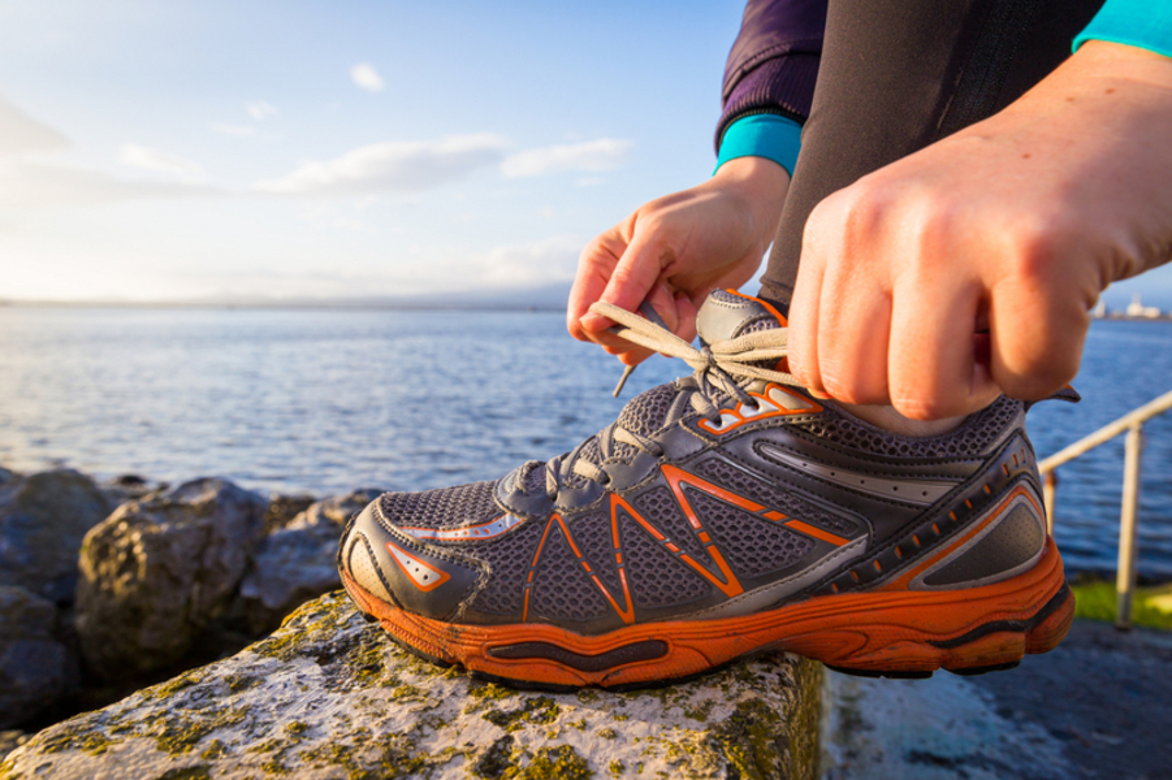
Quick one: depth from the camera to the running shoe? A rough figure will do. Somewhere near 0.28 metres.
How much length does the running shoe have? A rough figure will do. It comes to about 0.27 metres.
